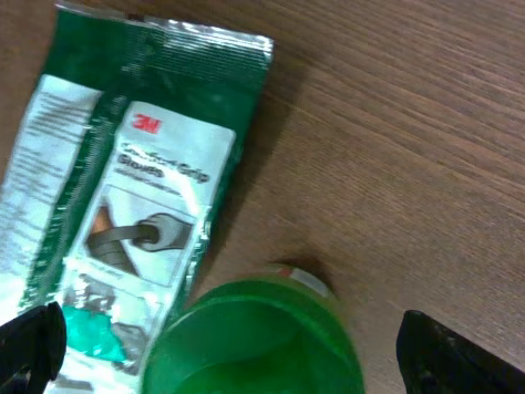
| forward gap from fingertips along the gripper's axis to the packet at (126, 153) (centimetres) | 11.2 |
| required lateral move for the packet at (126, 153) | left |
